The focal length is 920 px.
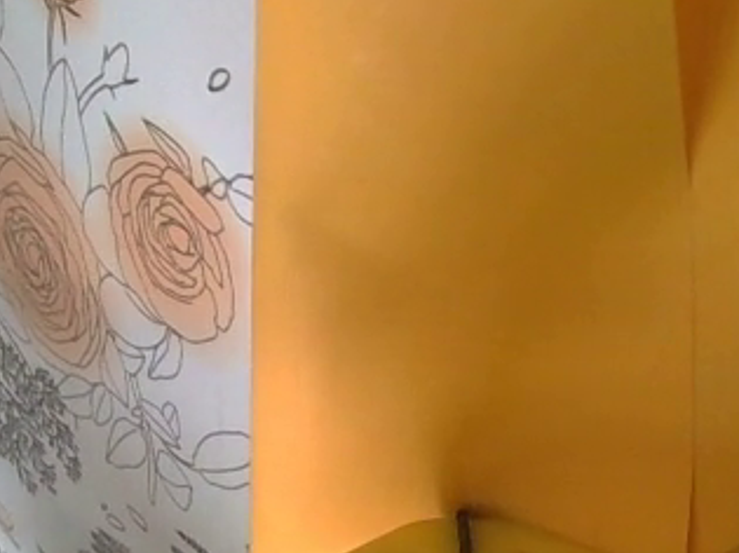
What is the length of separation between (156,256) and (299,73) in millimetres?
45

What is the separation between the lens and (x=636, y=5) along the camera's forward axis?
61 mm

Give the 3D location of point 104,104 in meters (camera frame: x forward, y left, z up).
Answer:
(0.118, 0.033, 0.022)

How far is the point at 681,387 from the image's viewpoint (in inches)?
2.71

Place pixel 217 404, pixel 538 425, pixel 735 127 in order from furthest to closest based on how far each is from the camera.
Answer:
pixel 217 404
pixel 538 425
pixel 735 127

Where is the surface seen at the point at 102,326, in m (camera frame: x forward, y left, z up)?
(0.142, 0.040, -0.007)

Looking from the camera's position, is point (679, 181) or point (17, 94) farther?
point (17, 94)

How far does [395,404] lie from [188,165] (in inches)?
1.53

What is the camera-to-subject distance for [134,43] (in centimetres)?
10.8

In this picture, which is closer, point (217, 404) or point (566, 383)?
point (566, 383)

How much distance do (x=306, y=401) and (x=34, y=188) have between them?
2.54 inches

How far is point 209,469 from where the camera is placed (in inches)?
5.26

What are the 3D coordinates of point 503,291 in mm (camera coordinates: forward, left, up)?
(78, -11, -1)

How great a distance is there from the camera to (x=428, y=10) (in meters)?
0.073

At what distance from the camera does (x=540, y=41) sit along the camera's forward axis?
0.067 meters

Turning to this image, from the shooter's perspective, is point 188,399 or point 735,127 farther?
point 188,399

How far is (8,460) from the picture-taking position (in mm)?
199

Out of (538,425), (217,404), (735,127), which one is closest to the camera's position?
(735,127)

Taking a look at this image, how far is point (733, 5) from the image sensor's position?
56 millimetres

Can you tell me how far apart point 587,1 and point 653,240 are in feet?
0.059

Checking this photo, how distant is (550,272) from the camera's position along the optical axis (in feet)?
0.242

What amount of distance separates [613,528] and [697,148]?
0.116ft

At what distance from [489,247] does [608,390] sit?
15 mm
